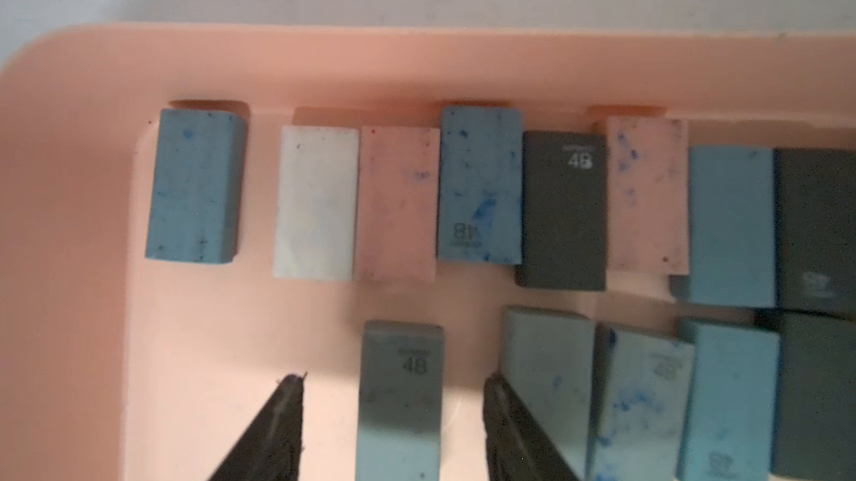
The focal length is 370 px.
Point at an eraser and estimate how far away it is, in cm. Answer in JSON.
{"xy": [199, 159], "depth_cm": 11.3}
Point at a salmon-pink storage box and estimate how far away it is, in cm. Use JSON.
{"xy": [127, 358], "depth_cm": 12.1}
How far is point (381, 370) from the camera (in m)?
0.107
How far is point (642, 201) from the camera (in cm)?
10.9
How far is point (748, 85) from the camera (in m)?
0.101
